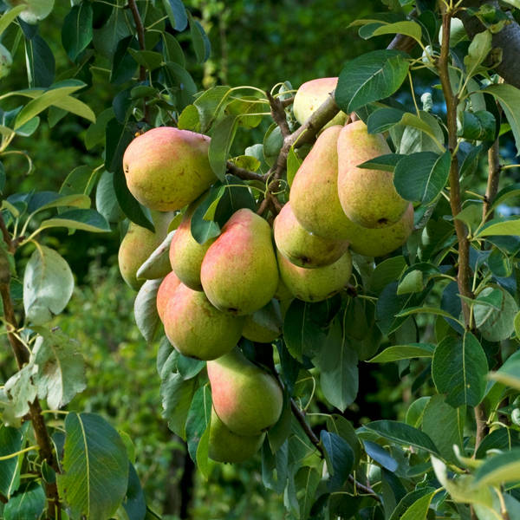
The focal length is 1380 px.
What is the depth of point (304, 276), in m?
1.121
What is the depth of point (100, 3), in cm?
148.4
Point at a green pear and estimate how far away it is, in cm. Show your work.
Location: (320, 190)
Opposite edges: (320, 236), (321, 133)
Size in the image = √((321 − 320)² + (236 − 133)²) = 103 px
Physical size ≈ 8.0 cm
Depth = focal length × physical size / size in the image = 1380 × 8.0 / 103 = 107.2 cm
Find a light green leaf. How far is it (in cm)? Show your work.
Location: (46, 285)
Opposite edges: (40, 324), (50, 249)
Size in the image = √((50 − 40)² + (324 − 249)²) = 76 px
Physical size ≈ 6.3 cm
Depth = focal length × physical size / size in the image = 1380 × 6.3 / 76 = 114.4 cm
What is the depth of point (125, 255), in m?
1.334
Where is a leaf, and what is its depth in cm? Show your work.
Location: (93, 467)
Opposite edges: (88, 413), (96, 517)
Size in the image = √((96 − 88)² + (517 − 413)²) = 104 px
Physical size ≈ 8.6 cm
Depth = focal length × physical size / size in the image = 1380 × 8.6 / 104 = 114.1 cm
